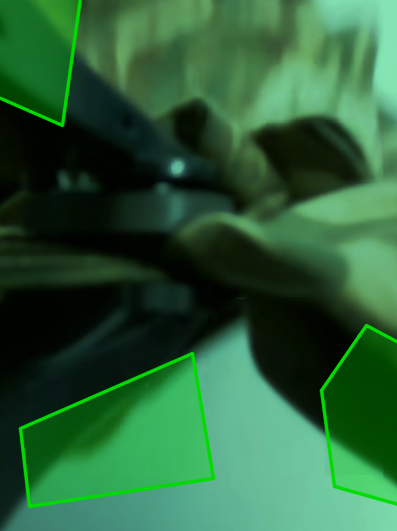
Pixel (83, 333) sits 7.4 centimeters from the camera.
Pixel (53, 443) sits 6.8 centimeters from the camera.
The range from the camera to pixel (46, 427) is 6.6 centimeters.
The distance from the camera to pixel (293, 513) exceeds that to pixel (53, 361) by 12.5 centimeters.
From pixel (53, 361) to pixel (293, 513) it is 15.7 centimeters.
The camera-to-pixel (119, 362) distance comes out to 8.0 centimeters.
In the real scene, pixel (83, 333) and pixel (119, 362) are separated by 0.9 centimeters, point to point.
